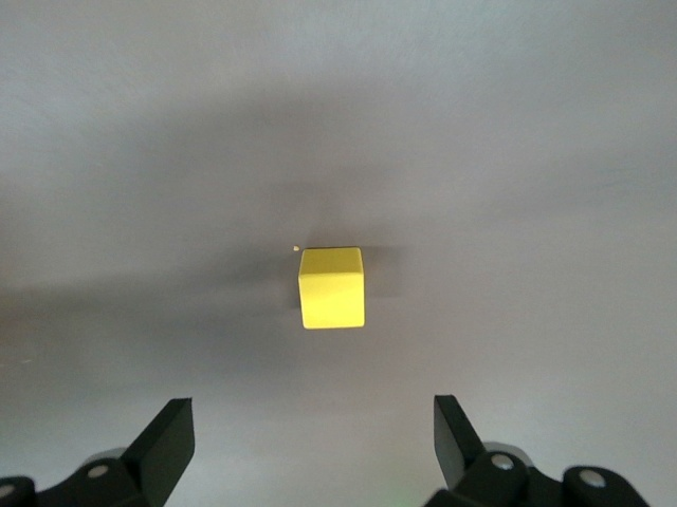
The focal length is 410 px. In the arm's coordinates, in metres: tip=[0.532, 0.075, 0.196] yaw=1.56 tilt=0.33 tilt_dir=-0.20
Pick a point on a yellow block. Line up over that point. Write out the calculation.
Yellow block: at (331, 287)
Where the gripper would land: (339, 227)
Offset right in the picture ~ -0.005 m
Offset up in the picture ~ -0.029 m
Picture right, in the arm's axes = (cos(yaw), sin(yaw)) = (cos(1.56), sin(1.56)) = (0.011, 1.000)
Picture up, in the arm's axes = (-sin(yaw), cos(yaw)) = (-1.000, 0.011)
Move = offset right * picture right + offset up * picture up = -0.005 * (0.011, 1.000) + (-0.029) * (-1.000, 0.011) = (0.029, -0.005) m
New position = tip + move = (0.532, 0.075) + (0.029, -0.005) = (0.561, 0.070) m
Length of the move = sqrt(0.029**2 + (-0.005)**2) = 0.029 m
Lined up already (within 0.02 m)? 0.029 >= 0.02, so no
